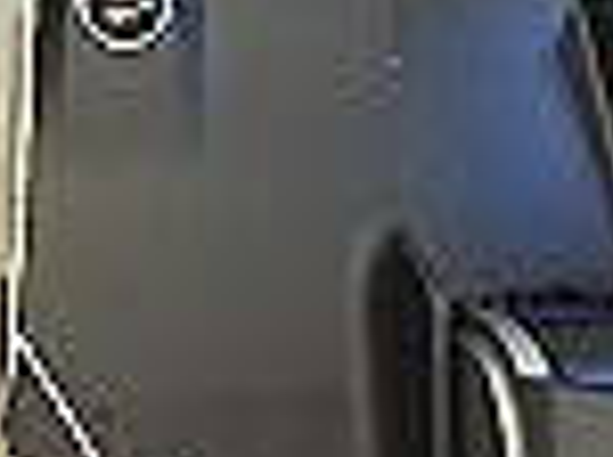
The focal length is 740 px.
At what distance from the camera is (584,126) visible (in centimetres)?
55.1

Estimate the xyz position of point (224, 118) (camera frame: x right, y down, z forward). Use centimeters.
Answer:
(-5.0, -6.7, 44.6)

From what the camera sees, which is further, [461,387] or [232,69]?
[232,69]

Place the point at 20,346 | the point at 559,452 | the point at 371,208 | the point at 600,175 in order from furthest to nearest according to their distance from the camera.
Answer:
the point at 600,175 → the point at 371,208 → the point at 20,346 → the point at 559,452

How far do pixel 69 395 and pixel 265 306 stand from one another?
0.12m

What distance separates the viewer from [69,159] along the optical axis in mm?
423

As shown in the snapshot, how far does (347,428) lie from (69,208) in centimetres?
20.1

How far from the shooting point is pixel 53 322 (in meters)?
0.41

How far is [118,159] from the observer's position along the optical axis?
42.9 centimetres

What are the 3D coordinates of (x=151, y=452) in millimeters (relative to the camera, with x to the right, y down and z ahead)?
(-84, 121, 412)

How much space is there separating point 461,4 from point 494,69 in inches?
2.25

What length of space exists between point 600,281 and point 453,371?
178mm

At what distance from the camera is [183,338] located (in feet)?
1.39

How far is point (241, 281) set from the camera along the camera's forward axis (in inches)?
17.03

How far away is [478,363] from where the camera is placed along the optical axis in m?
0.39

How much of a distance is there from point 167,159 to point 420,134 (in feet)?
0.59

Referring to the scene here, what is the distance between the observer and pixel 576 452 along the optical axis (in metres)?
0.35

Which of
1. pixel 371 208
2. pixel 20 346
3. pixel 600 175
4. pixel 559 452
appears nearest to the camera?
pixel 559 452

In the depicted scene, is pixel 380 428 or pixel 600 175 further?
pixel 600 175

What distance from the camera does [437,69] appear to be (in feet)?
1.73

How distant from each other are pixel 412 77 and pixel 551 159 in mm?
118

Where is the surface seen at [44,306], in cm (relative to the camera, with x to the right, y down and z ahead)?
(-14.4, 4.2, 41.1)

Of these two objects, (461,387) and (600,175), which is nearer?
(461,387)
